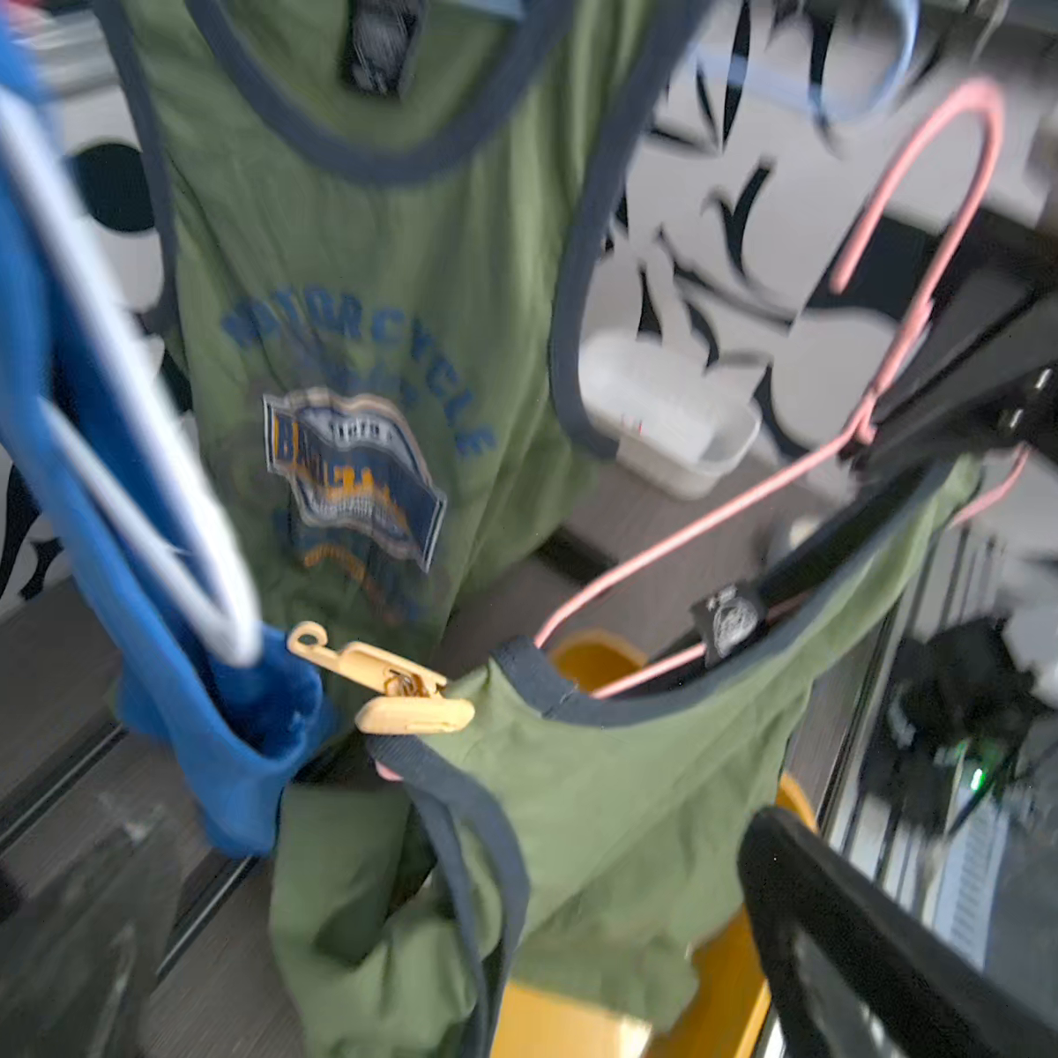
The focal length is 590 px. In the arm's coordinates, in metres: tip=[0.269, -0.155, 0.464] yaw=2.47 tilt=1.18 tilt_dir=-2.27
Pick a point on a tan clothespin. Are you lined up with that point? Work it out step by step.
Tan clothespin: at (382, 681)
Where the gripper would land if lowered straight down: (410, 991)
Gap right in the picture ≈ -0.019 m
Gap up in the picture ≈ 0.080 m
Picture right, in the arm's axes = (cos(yaw), sin(yaw)) = (cos(2.47), sin(2.47)) = (-0.783, 0.622)
Picture up, in the arm's axes = (-sin(yaw), cos(yaw)) = (-0.622, -0.783)
Move = gap right × picture right + gap up × picture up = -0.019 × (-0.783, 0.622) + 0.080 × (-0.622, -0.783) = (-0.035, -0.074) m
New position = tip + move = (0.269, -0.155) + (-0.035, -0.074) = (0.234, -0.229) m
Length of the move = √((-0.035)² + (-0.074)²) = 0.082 m
Lined up (within 0.02 m)? 0.082 ≥ 0.02, so no
